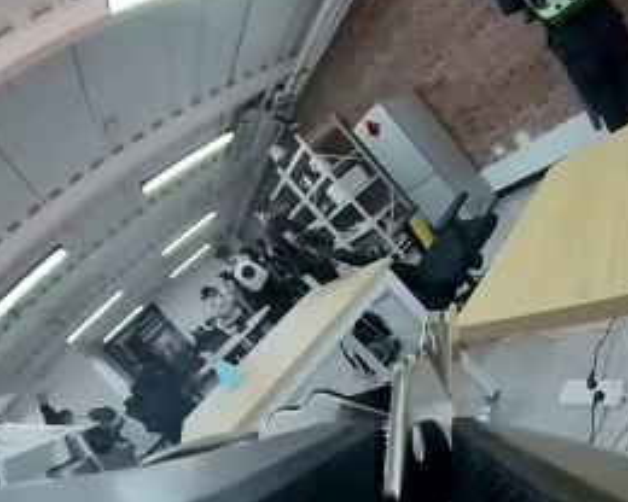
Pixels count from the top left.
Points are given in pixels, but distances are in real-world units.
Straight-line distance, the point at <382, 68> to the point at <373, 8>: 0.62 m.
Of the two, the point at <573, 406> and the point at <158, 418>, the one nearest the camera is the point at <573, 406>.
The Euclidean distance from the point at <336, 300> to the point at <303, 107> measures 4.06 m.
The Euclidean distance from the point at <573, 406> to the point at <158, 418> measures 3.85 m.
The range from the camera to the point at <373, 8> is 3.12 m.
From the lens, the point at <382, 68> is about 3.50 m away.
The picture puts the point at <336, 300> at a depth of 1.36 m.
